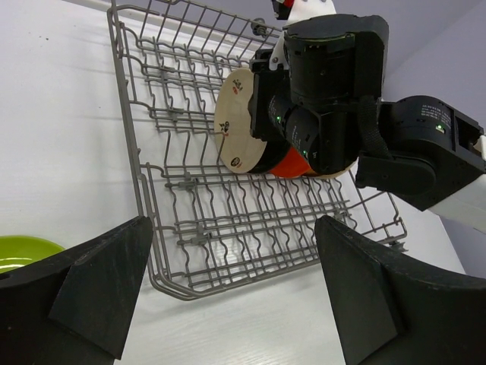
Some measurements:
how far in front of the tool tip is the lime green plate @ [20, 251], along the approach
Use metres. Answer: 0.056 m along the approach axis.
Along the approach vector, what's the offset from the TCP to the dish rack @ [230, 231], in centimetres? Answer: That'd be 14.2 cm.
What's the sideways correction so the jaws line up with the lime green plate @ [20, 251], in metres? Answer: 0.223 m left or so.
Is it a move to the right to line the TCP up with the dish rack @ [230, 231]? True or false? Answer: false
